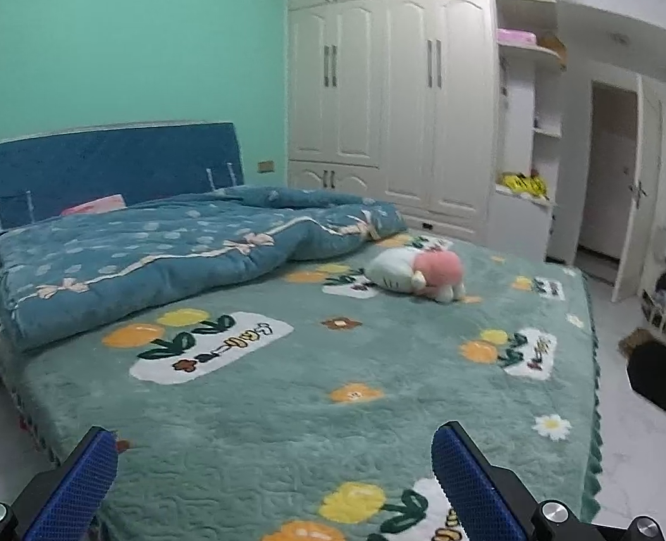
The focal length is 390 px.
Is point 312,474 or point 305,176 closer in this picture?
point 312,474

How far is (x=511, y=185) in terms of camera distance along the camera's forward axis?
2298 mm

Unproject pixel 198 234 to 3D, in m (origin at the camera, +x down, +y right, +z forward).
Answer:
(-0.126, -0.436, 1.227)

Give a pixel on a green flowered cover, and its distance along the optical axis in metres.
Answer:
[305,418], 0.534 metres

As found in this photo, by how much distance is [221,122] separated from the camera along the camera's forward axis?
2.430 metres

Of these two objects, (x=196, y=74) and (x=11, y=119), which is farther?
(x=196, y=74)

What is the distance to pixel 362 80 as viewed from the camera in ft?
8.440

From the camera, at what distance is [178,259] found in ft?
3.104

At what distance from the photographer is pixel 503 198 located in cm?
227.9

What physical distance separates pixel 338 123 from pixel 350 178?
42.5 centimetres

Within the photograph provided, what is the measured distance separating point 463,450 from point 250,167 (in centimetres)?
289.9

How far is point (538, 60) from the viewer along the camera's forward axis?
2.092m

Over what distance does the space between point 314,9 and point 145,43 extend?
1.379 meters

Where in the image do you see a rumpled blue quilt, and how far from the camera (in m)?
[172, 260], 0.931 m

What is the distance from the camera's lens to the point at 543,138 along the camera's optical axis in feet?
8.004

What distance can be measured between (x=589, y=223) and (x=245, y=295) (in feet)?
14.932

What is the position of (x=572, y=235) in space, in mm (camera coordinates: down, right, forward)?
(-437, 2425, 3380)

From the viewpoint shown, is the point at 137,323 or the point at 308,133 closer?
the point at 137,323

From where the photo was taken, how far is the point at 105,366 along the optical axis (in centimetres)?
61.9
